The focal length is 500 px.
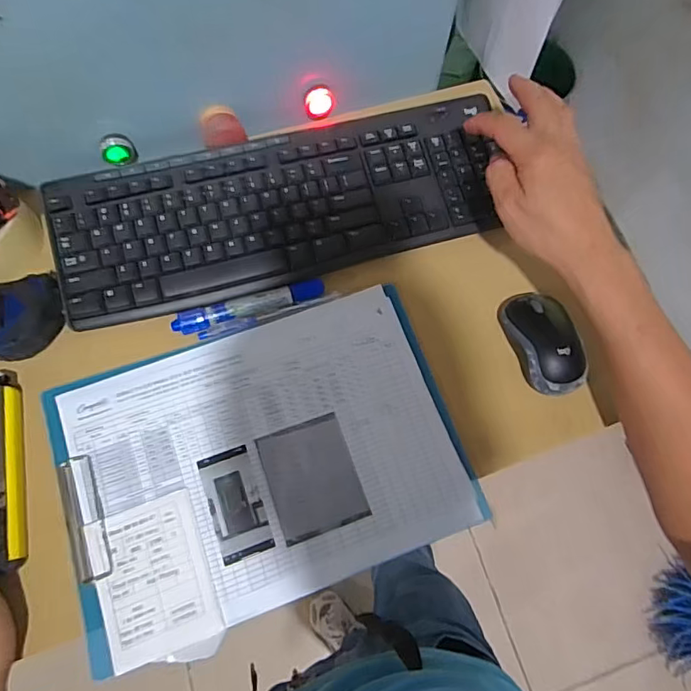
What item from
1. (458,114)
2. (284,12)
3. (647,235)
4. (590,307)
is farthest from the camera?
(647,235)

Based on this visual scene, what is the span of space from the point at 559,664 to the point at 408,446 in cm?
133.4

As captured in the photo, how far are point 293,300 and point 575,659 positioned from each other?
57.39 inches

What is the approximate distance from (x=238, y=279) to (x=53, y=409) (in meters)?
0.19

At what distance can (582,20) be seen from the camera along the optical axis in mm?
1445

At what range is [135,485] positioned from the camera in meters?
0.41

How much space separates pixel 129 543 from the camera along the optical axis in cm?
39.4

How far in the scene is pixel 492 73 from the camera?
0.56 metres

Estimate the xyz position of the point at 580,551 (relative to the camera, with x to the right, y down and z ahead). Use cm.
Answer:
(68.6, 60.1, 146.8)

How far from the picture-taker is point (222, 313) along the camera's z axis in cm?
44.6

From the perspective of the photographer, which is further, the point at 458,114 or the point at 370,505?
the point at 458,114

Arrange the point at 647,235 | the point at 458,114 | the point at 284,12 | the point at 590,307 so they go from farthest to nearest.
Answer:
the point at 647,235 > the point at 458,114 > the point at 284,12 > the point at 590,307

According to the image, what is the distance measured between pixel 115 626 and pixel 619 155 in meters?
1.72

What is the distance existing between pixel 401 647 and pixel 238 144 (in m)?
0.53

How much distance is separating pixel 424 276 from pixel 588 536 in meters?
1.35

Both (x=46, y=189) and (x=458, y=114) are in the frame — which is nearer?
(x=46, y=189)

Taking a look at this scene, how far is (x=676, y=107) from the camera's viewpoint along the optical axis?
4.229ft

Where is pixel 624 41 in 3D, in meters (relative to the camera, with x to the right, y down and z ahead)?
(0.764, -0.836, 1.365)

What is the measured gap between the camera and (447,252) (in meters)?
0.48

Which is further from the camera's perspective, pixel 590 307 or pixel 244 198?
pixel 244 198

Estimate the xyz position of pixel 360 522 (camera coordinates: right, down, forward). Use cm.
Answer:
(1.2, 14.3, 40.7)

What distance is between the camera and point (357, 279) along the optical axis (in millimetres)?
471

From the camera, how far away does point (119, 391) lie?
43.4 cm
